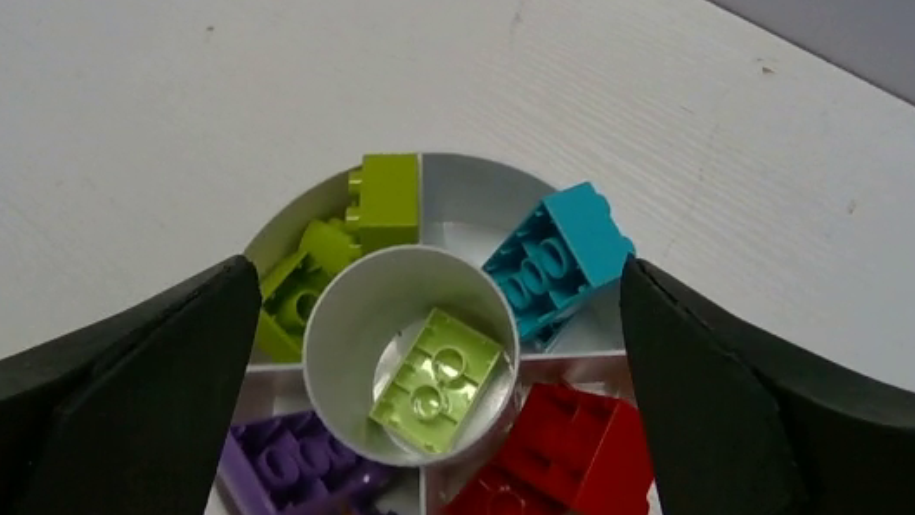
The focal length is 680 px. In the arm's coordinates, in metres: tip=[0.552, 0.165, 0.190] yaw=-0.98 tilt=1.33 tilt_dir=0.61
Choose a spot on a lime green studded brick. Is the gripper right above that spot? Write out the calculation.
Lime green studded brick: pixel (383, 214)
Spot straight below the gripper: (468, 371)
Gap right in the image ≈ -0.025 m
Gap up in the image ≈ 0.041 m
Image right, in the arm's axes = (cos(yaw), sin(yaw)) = (cos(-0.98), sin(-0.98)) = (0.557, -0.830)
Image up, in the arm's axes = (-sin(yaw), cos(yaw)) = (0.830, 0.557)
Move = gap right × image right + gap up × image up = -0.025 × (0.557, -0.830) + 0.041 × (0.830, 0.557) = (0.020, 0.044) m
Target = tip + move = (0.552, 0.165) + (0.020, 0.044) = (0.572, 0.209) m
Distance to move = √(0.020² + 0.044²) = 0.048 m
Lined up (within 0.02 m)? 0.048 ≥ 0.02, so no
